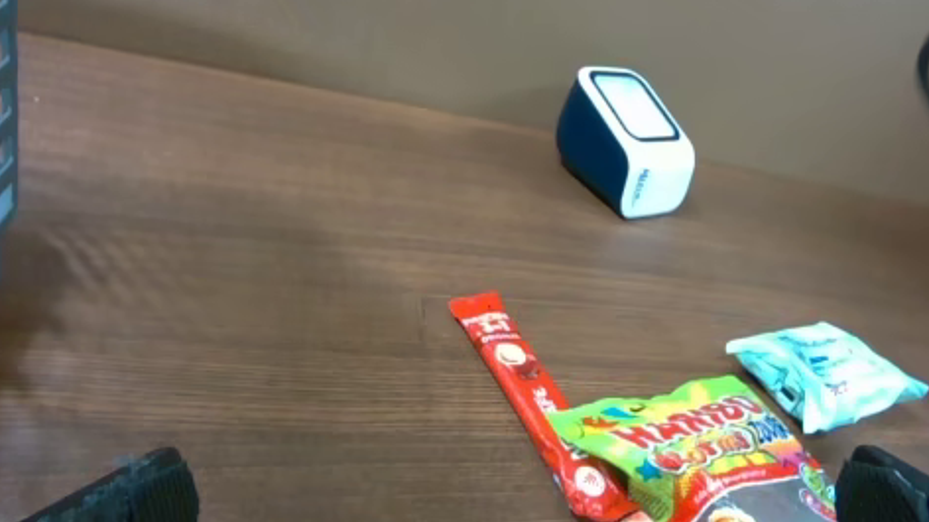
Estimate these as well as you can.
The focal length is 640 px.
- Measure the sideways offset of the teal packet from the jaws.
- right by 18.7 centimetres
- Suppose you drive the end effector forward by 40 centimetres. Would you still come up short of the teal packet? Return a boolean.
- false
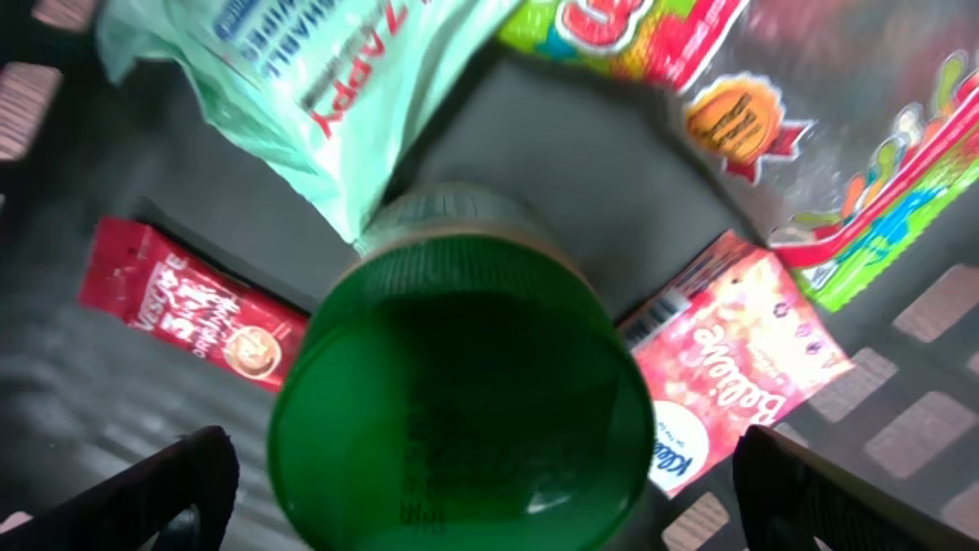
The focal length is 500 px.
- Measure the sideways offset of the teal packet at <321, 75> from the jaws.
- left by 3.7 centimetres
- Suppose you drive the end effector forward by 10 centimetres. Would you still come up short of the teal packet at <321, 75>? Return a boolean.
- false
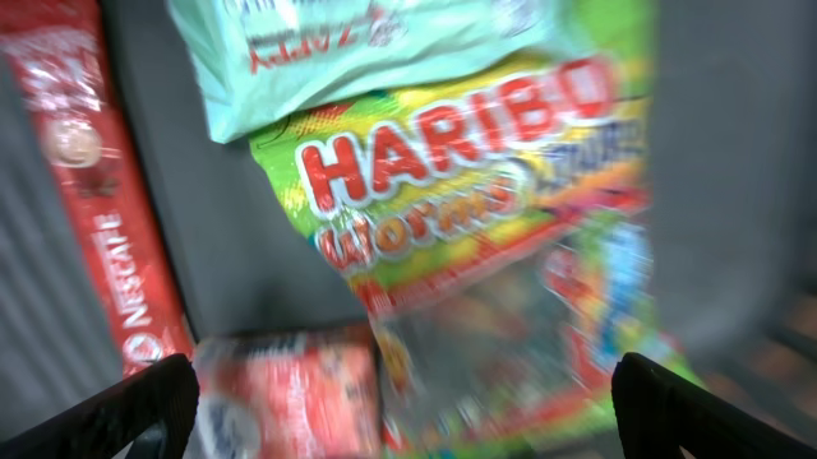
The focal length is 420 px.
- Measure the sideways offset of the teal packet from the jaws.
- left by 3.8 centimetres
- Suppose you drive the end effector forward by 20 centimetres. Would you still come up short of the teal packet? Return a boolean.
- false
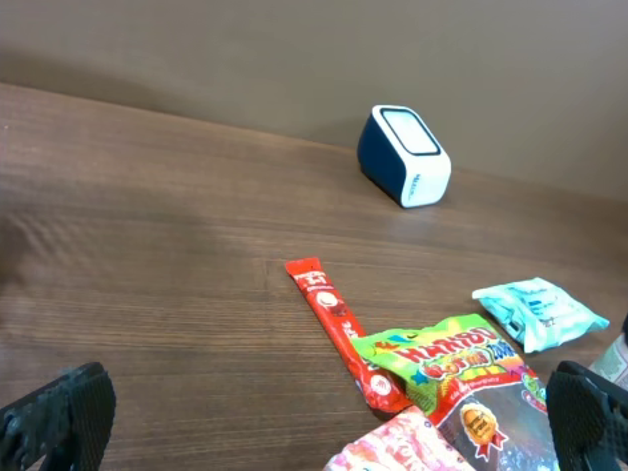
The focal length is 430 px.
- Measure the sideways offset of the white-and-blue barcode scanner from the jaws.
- right by 8.2 centimetres
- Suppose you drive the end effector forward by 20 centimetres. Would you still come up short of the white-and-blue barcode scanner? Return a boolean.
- true
